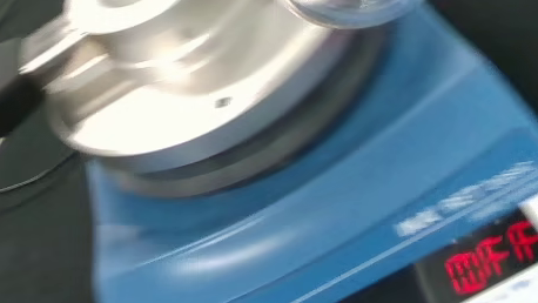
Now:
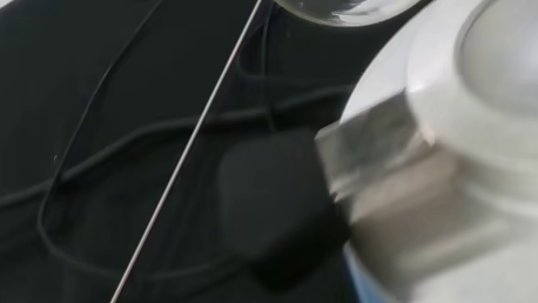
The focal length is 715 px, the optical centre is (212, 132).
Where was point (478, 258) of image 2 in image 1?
[116, 100]
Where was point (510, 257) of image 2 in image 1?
[131, 96]
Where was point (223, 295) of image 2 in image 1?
[37, 200]
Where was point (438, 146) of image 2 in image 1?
[87, 31]
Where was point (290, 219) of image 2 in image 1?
[1, 85]
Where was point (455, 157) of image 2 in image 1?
[95, 37]
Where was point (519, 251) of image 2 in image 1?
[136, 92]
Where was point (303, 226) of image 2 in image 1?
[9, 88]
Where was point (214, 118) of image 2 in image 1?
hidden
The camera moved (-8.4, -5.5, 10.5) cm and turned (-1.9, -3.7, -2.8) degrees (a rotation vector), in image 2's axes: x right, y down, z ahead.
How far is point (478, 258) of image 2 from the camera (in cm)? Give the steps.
In image 1: (116, 100)
Lens distortion: small
Corrected for the turn = (116, 100) rotated by (1.9, 3.7, 2.8) degrees = (165, 73)
Shift in x = 165 − 478 = -313 px
Pixels from centre = 165 − 212 = -47 px
Depth = (focal length × move right − pixels from centre × move ahead) ÷ shift = (715 × (-8.4) − (-47) × 10.5) ÷ (-313) = (-6006 − (-493.5)) ÷ (-313) = -5512.5 ÷ (-313) = 17.6 cm
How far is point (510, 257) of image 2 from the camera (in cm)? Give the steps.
In image 1: (131, 96)
Lens distortion: small
Corrected for the turn = (131, 96) rotated by (1.9, 3.7, 2.8) degrees = (180, 70)
Shift in x = 180 − 510 = -330 px
Pixels from centre = 180 − 212 = -32 px
Depth = (focal length × move right − pixels from centre × move ahead) ÷ shift = (715 × (-8.4) − (-32) × 10.5) ÷ (-330) = (-6006 − (-336)) ÷ (-330) = -5670 ÷ (-330) = 17.2 cm
